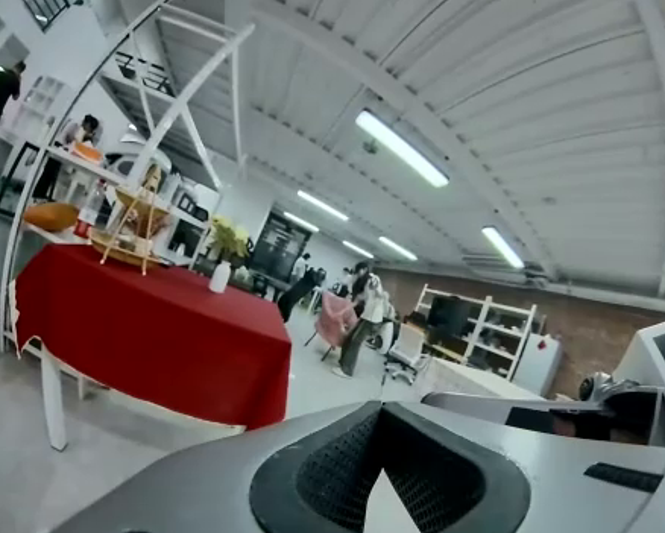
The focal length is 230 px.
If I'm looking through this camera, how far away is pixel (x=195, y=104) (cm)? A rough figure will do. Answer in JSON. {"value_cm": 166}
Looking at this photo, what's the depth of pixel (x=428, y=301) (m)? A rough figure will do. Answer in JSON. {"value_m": 5.08}
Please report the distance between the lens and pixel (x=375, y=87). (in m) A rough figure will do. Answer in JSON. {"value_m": 1.78}
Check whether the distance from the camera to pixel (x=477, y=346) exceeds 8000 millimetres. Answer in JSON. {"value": false}
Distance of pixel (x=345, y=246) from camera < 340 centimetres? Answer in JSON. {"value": false}
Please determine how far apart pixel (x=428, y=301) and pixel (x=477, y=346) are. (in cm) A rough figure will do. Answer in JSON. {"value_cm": 160}
